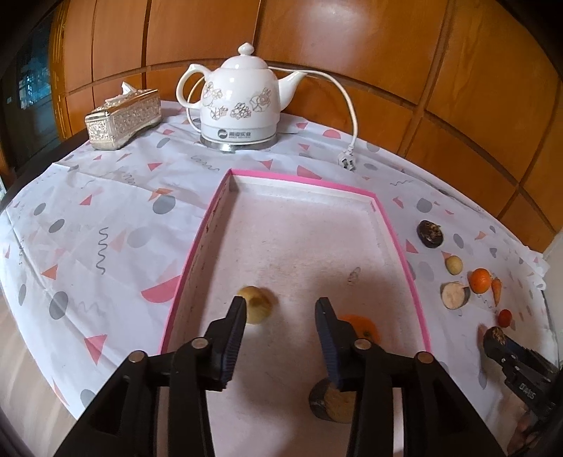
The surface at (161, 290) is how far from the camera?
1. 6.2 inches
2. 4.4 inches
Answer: 1.
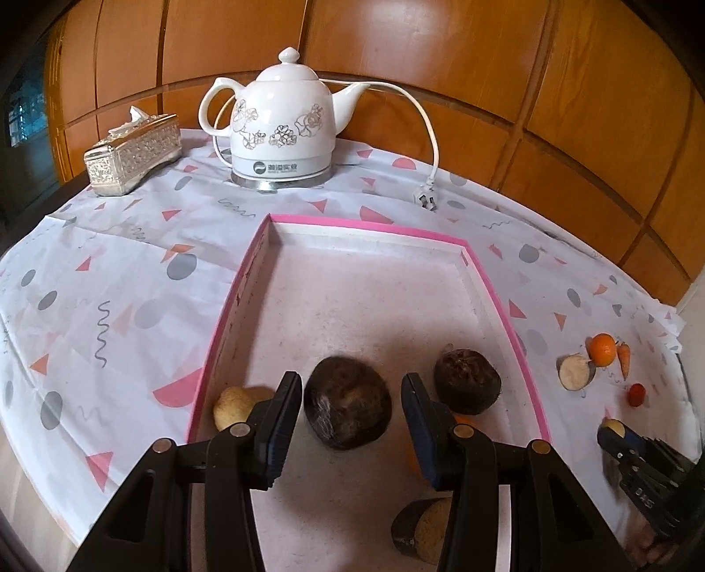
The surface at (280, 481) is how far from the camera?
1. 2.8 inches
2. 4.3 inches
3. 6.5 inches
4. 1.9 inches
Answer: 2.
